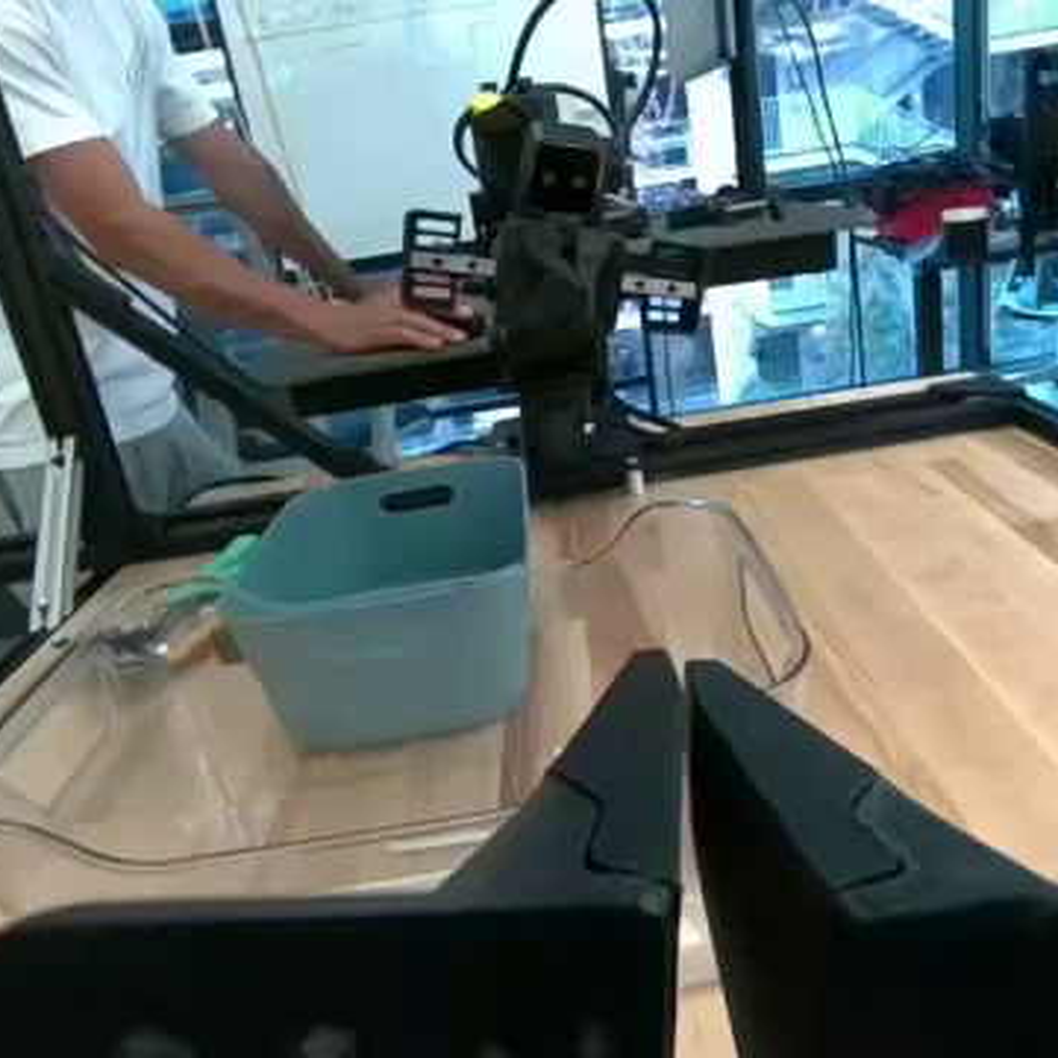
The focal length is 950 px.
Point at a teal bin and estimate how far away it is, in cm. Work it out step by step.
Position in the image: (377, 601)
Edge pixels: (231, 632), (530, 588)
Apparent size = √((530 − 231)² + (632 − 588)²) = 302 px
True size ≈ 13.5 cm
Depth = focal length × true size ÷ apparent size = 950 × 13.5 ÷ 302 = 42.5 cm
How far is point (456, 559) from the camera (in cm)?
61.2
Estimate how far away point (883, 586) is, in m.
0.54
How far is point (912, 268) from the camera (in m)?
2.57
